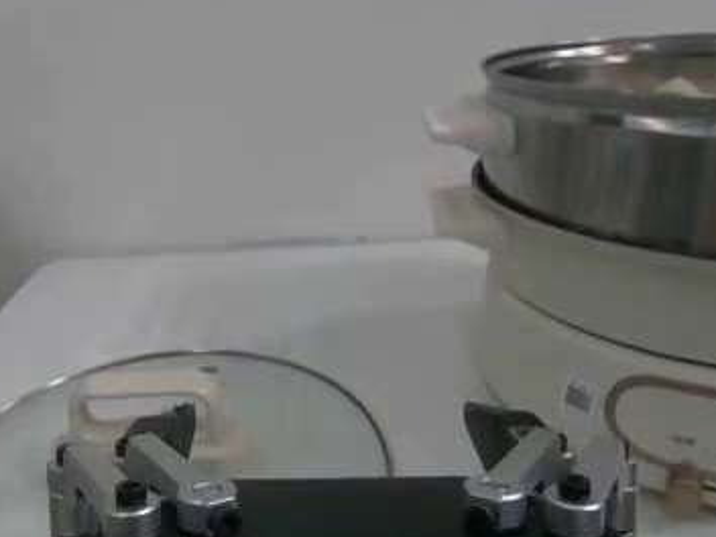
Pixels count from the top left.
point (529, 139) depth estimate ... 0.37 m.
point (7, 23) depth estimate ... 0.63 m.
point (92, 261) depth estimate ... 0.72 m.
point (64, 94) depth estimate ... 0.67 m.
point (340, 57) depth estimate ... 0.67 m.
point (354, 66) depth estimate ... 0.68 m.
